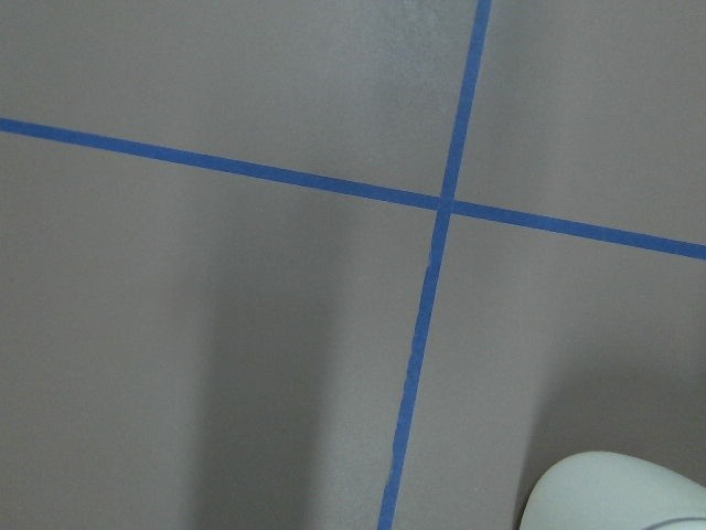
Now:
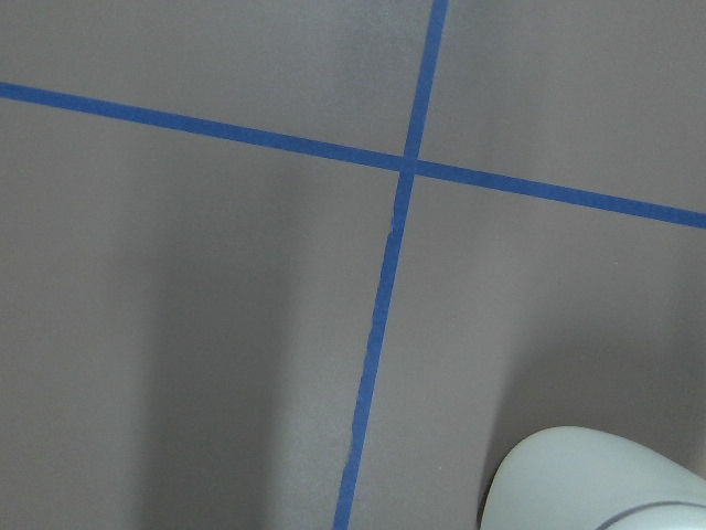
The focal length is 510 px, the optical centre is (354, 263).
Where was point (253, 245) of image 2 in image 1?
[303, 277]
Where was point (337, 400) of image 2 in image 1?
[378, 422]
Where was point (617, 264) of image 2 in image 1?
[643, 297]
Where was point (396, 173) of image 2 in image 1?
[434, 212]
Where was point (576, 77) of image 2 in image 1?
[600, 124]
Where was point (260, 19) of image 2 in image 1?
[312, 76]
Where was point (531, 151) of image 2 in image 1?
[559, 192]
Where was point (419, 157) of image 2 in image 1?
[455, 197]
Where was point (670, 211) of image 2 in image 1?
[693, 247]
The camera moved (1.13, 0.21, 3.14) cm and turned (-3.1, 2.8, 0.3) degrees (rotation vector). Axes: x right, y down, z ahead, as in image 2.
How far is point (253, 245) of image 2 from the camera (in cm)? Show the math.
Same point in image 1: (303, 277)
Lens distortion: small
Corrected for the turn = (303, 277) rotated by (3.1, -2.8, -0.3) degrees = (278, 250)
Parallax in x = 278 - 253 = 25 px
Pixels from centre = 278 - 354 = -76 px
Depth = (focal length × move right - pixels from centre × move ahead) / parallax = (510 × 1.13 - (-76) × 3.14) / 25 = (576.3 - (-238.64)) / 25 = 814.94 / 25 = 32.6 cm
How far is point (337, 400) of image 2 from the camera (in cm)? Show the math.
Same point in image 1: (378, 422)
Lens distortion: small
Corrected for the turn = (378, 422) rotated by (3.1, -2.8, -0.3) degrees = (354, 392)
Parallax in x = 354 - 337 = 17 px
Pixels from centre = 354 - 354 = 0 px
Depth = (focal length × move right - pixels from centre × move ahead) / parallax = (510 × 1.13 - 0 × 3.14) / 17 = (576.3 - 0) / 17 = 576.3 / 17 = 33.9 cm
